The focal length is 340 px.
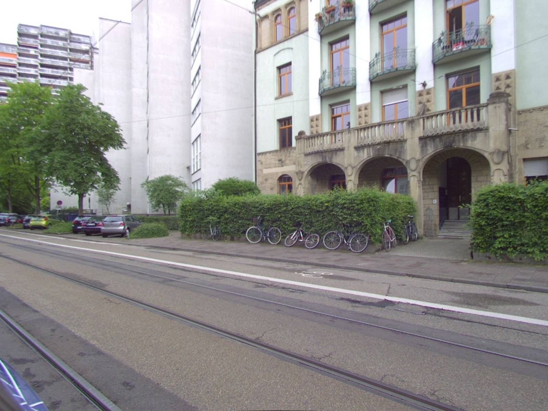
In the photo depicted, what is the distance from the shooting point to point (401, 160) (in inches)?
583

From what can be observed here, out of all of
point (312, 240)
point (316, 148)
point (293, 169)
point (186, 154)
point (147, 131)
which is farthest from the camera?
point (147, 131)

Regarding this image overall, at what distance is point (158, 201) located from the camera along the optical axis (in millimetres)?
29805

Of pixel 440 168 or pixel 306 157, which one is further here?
pixel 306 157

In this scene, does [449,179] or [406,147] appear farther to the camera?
[449,179]

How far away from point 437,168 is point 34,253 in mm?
17031

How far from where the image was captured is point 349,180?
16.6 m

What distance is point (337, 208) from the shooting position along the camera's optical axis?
12342 mm

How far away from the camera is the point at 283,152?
22.1m

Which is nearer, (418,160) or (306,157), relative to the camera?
(418,160)

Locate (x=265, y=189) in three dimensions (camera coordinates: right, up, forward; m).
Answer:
(-0.58, 1.07, 23.07)

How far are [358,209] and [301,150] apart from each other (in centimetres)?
755

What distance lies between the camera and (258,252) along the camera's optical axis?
39.9ft

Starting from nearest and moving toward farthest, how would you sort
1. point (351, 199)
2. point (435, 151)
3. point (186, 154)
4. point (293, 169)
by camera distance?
point (351, 199) < point (435, 151) < point (293, 169) < point (186, 154)

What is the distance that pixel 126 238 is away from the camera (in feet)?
66.7

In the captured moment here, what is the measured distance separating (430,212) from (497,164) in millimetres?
3616

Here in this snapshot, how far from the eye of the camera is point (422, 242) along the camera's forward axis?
13.6m

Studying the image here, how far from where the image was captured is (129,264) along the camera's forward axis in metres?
10.2

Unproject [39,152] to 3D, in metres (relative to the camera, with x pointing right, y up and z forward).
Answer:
(-19.96, 4.42, 29.49)

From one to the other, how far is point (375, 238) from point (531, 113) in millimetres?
8437

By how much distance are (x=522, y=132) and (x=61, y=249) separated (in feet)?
65.9

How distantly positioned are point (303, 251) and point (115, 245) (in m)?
10.5

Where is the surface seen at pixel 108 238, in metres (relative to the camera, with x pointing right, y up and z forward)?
(-10.83, -2.09, 22.55)
